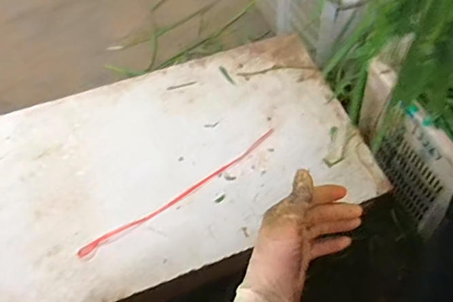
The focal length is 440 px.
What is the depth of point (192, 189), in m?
0.722
